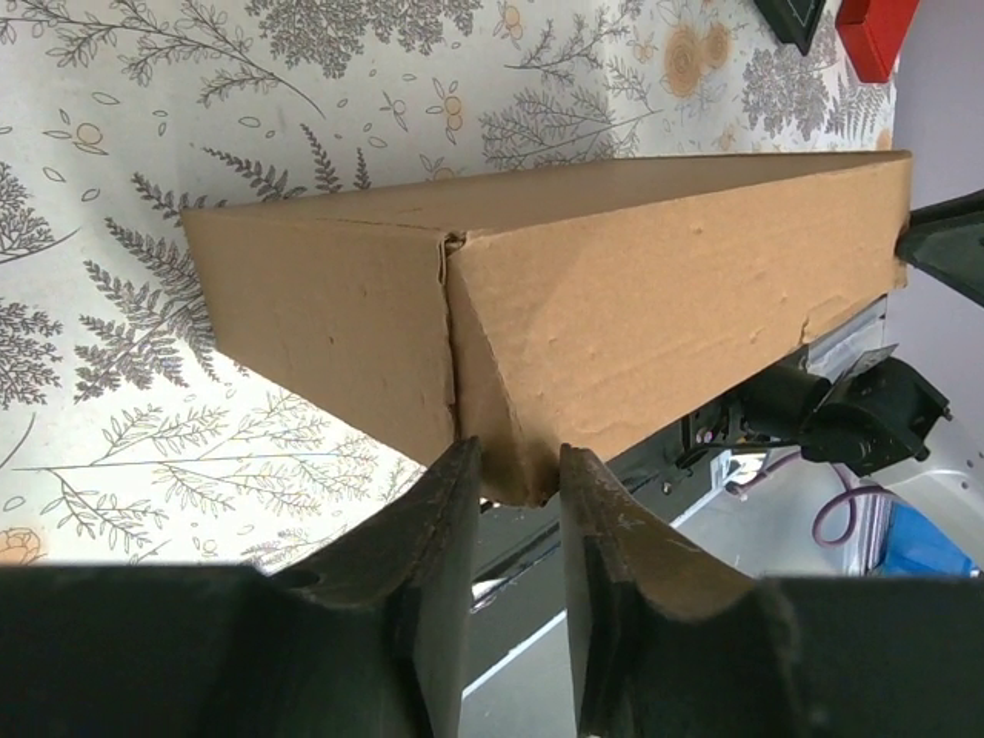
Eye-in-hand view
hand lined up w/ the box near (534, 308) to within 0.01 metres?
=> No.
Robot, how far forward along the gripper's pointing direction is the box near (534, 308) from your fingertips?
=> 24 millimetres.
